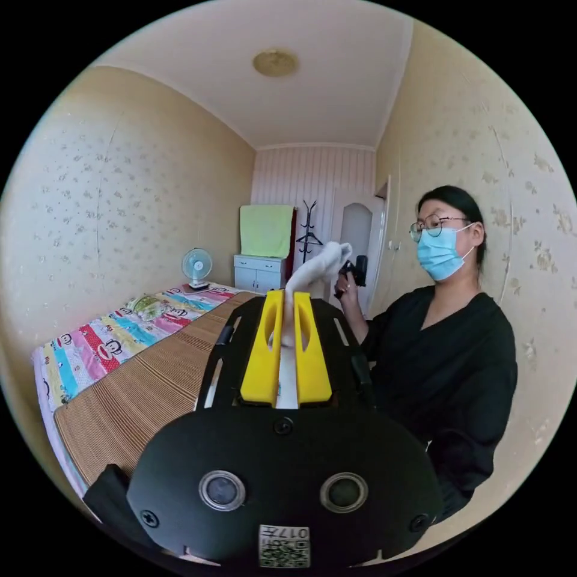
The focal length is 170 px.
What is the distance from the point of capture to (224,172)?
2220 mm

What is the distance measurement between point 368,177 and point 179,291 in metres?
3.390

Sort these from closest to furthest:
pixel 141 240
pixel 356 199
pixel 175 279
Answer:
pixel 141 240
pixel 175 279
pixel 356 199

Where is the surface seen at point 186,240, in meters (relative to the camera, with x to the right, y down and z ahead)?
(-1.334, -0.687, 1.869)

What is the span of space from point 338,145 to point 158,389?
12.947ft

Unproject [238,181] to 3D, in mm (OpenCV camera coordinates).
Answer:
(-939, -2035, 2591)

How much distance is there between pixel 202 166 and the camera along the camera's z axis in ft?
5.890

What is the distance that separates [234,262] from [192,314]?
1.774 m

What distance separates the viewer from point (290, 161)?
8.731 ft

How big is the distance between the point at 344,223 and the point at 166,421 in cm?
311.8

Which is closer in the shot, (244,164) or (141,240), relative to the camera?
(141,240)

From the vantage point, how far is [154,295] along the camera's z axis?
148.4 cm

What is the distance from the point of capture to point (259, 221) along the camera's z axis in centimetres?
275.5

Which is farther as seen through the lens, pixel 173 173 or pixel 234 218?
pixel 234 218

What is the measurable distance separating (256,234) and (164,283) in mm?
1717

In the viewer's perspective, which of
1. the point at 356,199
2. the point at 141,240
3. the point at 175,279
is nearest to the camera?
the point at 141,240

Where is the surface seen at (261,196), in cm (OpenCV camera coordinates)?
(-55.5, -190.1, 296.6)

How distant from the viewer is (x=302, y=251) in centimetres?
290.0

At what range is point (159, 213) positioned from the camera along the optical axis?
4.676ft

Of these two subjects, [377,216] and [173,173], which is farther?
[377,216]

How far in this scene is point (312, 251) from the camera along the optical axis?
2.878m

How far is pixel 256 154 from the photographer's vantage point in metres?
2.770

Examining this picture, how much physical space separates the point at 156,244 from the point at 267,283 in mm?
1747
